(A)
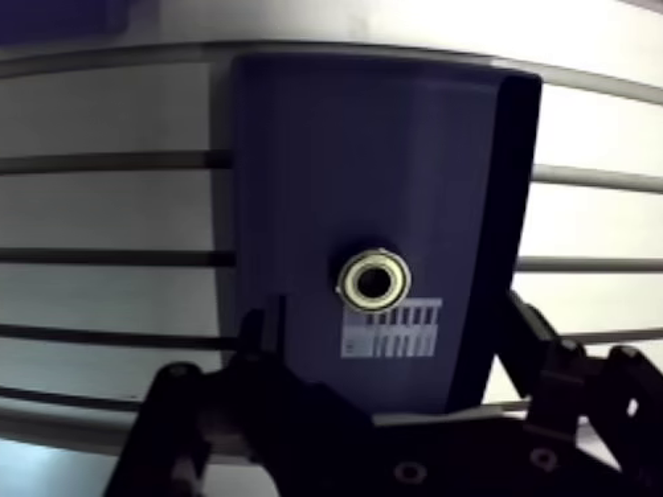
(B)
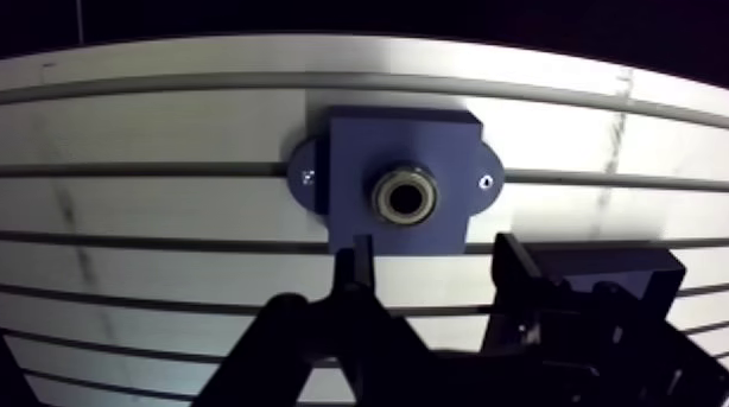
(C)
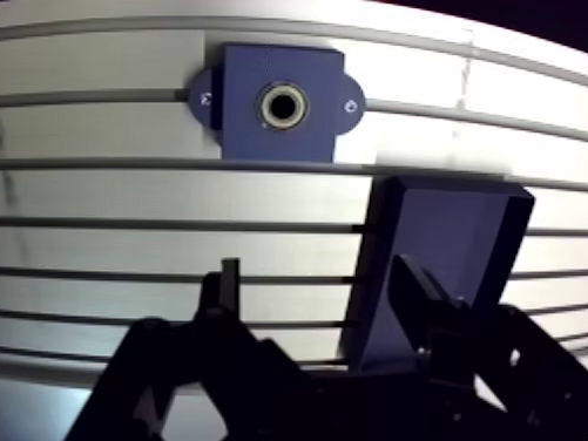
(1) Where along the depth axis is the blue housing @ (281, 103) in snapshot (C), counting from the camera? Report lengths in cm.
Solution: 27.6
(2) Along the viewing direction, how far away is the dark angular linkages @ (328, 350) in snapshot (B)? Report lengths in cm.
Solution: 12.9
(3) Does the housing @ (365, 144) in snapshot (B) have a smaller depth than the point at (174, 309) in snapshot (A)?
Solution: Yes
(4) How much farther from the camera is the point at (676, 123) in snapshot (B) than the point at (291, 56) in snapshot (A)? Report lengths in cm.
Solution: 5.9
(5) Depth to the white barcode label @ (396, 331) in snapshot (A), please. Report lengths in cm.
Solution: 26.0
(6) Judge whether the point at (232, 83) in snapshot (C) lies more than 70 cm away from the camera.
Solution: No
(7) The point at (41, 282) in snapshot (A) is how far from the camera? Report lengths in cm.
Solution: 24.3
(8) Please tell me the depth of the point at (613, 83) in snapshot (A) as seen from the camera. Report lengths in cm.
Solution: 22.6
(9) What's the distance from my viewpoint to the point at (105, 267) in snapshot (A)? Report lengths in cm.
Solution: 24.2
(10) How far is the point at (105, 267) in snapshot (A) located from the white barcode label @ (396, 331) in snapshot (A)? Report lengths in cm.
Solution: 15.4
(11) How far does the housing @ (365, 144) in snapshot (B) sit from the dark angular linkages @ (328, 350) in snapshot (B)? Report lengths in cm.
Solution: 11.5
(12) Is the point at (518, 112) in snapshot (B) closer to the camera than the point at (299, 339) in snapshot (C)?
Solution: Yes
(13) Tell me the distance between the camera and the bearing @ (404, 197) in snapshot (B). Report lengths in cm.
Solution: 22.6
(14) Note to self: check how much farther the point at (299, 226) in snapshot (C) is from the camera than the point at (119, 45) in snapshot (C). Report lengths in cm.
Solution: 9.2
